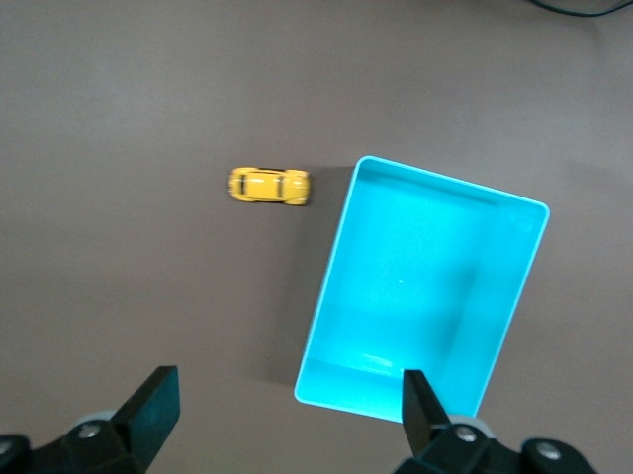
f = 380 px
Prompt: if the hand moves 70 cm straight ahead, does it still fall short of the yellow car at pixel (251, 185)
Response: no

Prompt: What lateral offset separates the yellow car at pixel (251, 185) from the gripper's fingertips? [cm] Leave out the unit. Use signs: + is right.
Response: -7.5

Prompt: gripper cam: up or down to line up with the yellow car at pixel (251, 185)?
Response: up

